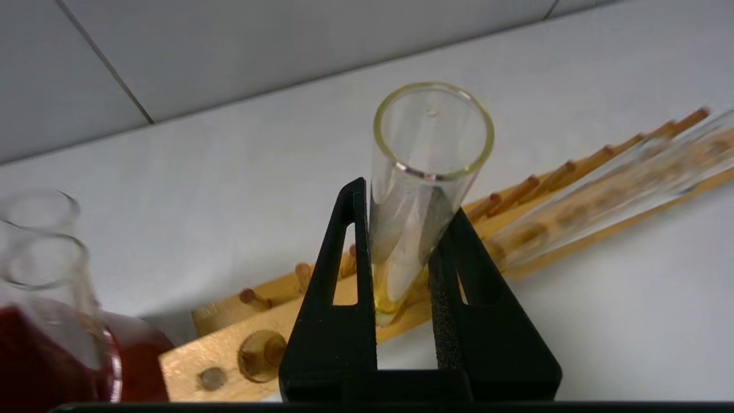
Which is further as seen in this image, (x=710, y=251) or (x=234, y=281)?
(x=710, y=251)

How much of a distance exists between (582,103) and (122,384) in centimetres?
40.6

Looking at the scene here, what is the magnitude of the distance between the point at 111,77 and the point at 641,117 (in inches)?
17.67

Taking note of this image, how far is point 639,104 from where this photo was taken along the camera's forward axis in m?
0.358

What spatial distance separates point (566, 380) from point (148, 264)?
0.304m

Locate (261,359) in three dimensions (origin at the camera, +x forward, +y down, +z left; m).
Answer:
(0.166, 0.070, 0.046)

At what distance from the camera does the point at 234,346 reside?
0.536 ft

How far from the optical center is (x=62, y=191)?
0.890 feet

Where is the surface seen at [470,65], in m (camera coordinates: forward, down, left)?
(0.352, -0.132, -0.102)

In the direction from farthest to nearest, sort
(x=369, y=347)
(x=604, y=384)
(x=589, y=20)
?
(x=589, y=20) → (x=604, y=384) → (x=369, y=347)

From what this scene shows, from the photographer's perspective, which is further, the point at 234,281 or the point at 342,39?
the point at 342,39

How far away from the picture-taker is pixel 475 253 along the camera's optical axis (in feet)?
0.308

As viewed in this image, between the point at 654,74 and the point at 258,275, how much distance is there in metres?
0.431

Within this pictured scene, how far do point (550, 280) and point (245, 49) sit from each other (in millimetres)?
286

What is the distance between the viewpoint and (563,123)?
33.9cm

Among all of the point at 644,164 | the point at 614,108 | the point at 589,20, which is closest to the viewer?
the point at 644,164

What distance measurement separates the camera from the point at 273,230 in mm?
275

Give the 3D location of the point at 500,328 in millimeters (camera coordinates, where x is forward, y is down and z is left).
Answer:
(75, 25, -28)

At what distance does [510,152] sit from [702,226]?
0.175 meters

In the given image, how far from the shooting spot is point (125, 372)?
0.523 ft

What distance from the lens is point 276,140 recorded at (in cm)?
30.3

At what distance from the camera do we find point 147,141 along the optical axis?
29.3cm

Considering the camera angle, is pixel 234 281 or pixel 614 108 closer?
pixel 234 281
